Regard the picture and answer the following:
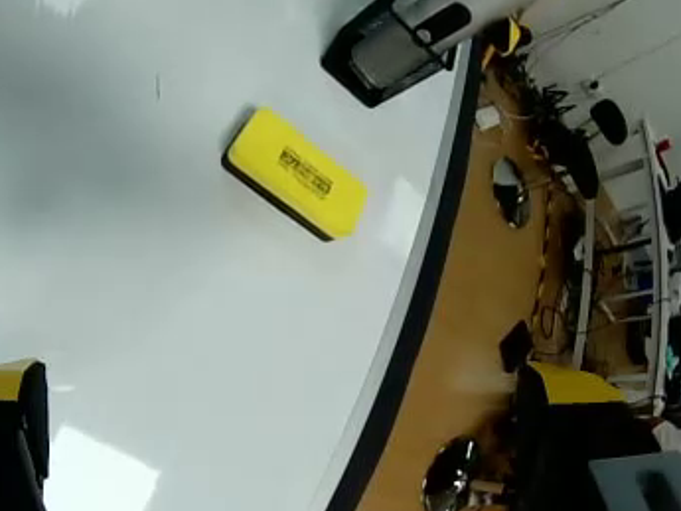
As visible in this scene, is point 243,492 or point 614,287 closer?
point 243,492

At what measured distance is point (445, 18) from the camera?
10.98 inches

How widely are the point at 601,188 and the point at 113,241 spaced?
375.2 cm

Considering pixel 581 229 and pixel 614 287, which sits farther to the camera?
pixel 614 287

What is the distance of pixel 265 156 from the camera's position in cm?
27.7

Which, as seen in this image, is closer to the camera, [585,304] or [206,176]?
[206,176]

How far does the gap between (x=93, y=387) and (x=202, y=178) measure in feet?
0.53

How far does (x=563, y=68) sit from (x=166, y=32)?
2.87 meters

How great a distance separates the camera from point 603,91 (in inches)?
93.07

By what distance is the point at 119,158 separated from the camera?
24.0cm

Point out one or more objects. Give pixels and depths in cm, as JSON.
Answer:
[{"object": "eraser", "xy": [295, 172], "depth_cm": 28.9}]

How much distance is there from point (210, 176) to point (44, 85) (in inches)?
5.42

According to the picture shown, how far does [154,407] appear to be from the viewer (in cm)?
23.4

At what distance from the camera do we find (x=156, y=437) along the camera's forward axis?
231 millimetres

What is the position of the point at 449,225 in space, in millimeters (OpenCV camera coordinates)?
(114, -28, 425)

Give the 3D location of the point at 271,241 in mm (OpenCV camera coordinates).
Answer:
(-50, -10, 300)

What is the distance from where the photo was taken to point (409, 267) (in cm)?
37.9

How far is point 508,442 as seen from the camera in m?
1.77
